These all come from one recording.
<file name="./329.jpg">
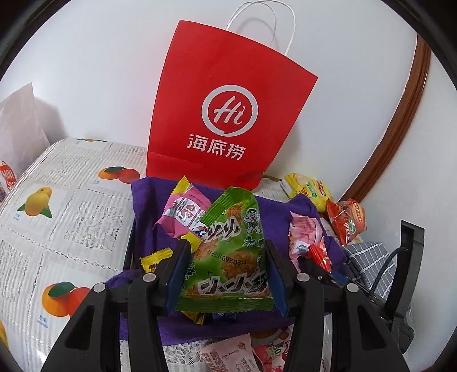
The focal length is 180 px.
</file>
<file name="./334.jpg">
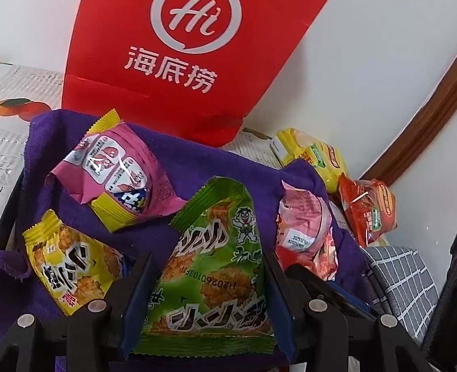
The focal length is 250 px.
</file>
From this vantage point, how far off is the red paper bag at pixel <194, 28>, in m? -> 0.203m
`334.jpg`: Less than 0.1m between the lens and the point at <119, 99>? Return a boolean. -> false
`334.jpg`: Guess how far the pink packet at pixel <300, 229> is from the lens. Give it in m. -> 0.247m
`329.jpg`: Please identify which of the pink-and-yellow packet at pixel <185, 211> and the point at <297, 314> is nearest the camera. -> the point at <297, 314>
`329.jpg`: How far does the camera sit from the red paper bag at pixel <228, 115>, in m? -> 0.240m
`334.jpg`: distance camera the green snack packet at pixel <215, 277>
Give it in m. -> 0.091m
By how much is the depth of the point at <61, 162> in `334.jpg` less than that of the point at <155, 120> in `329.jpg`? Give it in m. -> 0.109m
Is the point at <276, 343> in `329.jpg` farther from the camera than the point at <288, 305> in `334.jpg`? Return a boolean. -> true
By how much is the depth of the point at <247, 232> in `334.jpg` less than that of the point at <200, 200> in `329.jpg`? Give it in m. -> 0.100m
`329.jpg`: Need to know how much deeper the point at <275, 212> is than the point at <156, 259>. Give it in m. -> 0.168m
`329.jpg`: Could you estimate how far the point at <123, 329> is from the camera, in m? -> 0.099m
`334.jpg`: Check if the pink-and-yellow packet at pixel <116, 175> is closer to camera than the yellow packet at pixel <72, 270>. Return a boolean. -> false
